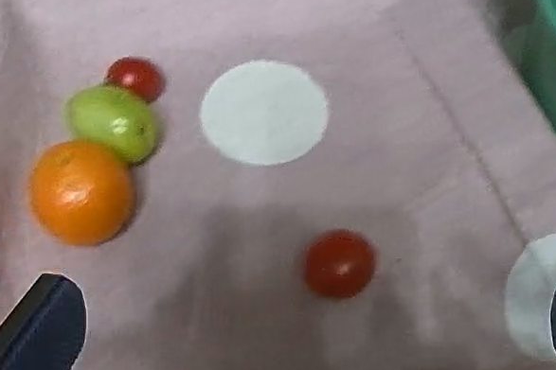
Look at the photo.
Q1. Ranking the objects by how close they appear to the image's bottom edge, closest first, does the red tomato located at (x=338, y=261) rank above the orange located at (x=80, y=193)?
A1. yes

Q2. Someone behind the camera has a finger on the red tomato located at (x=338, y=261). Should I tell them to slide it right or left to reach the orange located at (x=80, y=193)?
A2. left

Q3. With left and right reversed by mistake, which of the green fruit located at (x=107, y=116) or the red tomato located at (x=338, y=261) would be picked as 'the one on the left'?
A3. the red tomato

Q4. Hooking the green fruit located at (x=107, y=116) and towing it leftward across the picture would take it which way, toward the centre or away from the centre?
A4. away from the centre

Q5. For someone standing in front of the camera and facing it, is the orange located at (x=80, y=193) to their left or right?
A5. right

